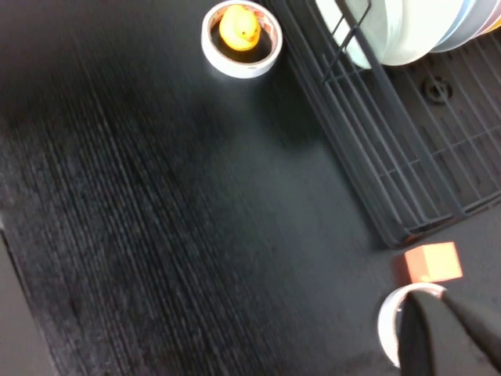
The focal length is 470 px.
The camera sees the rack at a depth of 42.5 centimetres.
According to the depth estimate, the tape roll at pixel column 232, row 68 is 54.6 centimetres from the camera.
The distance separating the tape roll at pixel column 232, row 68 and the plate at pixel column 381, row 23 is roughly 18.0 centimetres.
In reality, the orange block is 5.2 centimetres wide.
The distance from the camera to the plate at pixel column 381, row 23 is 55.1 centimetres.
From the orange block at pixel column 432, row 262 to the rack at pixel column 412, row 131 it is 15.1 centimetres.
